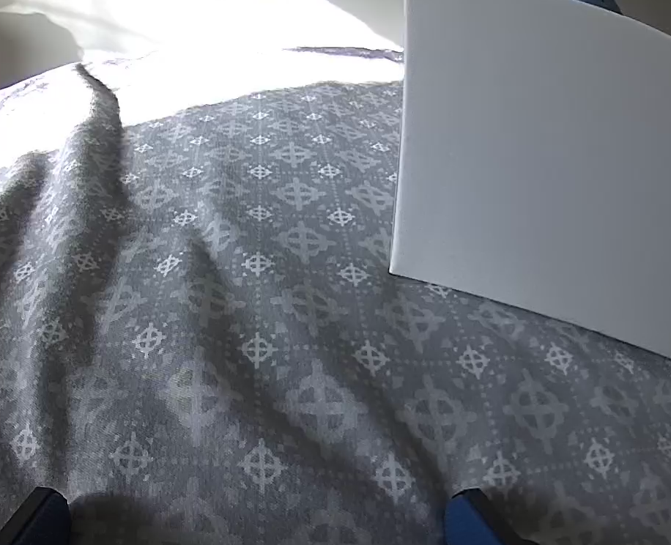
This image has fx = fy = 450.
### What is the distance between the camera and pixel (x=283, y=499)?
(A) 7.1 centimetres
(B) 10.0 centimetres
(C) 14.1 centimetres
(B)

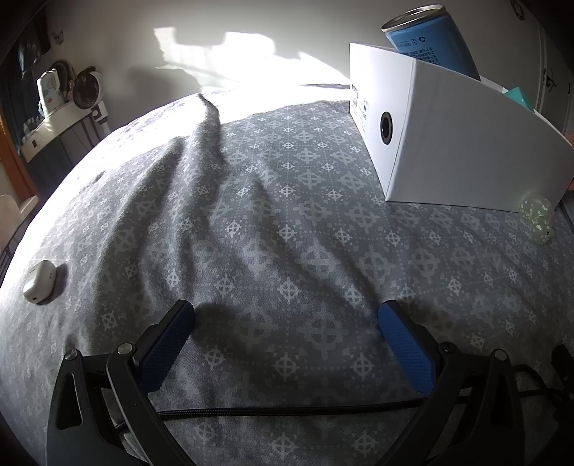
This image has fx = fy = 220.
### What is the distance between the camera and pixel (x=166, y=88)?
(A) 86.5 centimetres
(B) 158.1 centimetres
(A)

